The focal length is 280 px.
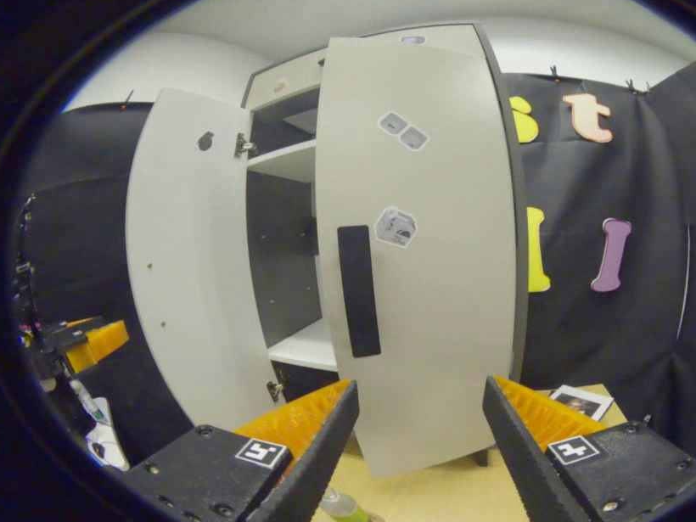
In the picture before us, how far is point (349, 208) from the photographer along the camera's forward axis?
0.269m

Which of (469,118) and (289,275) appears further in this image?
(289,275)

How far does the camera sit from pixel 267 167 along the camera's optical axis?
536 mm

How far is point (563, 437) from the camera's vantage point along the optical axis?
53 mm

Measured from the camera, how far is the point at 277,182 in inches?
24.00

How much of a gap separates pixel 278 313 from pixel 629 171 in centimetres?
117.9

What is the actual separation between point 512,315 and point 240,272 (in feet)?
1.586

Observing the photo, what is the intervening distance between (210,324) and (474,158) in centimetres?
50.5

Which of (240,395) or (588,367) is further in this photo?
(588,367)

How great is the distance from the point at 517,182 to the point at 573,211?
0.603 metres

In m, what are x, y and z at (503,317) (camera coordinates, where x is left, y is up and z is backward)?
(-0.201, -0.083, -0.305)

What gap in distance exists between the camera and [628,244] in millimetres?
527

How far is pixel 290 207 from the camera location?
2.165ft

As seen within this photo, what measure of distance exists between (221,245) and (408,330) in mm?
379

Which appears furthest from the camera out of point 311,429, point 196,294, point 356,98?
point 196,294

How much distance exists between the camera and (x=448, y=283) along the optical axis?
29.2 cm

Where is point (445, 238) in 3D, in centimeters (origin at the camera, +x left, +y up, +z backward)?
(-10.7, 3.0, -28.7)

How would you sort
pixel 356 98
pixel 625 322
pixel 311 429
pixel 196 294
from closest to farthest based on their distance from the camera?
pixel 311 429
pixel 356 98
pixel 196 294
pixel 625 322

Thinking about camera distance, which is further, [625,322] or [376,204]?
[625,322]

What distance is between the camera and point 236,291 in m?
0.501

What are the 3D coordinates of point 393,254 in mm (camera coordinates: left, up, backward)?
(-47, 8, -281)

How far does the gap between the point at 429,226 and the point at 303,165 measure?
38.3 centimetres

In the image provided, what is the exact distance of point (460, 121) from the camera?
0.276m
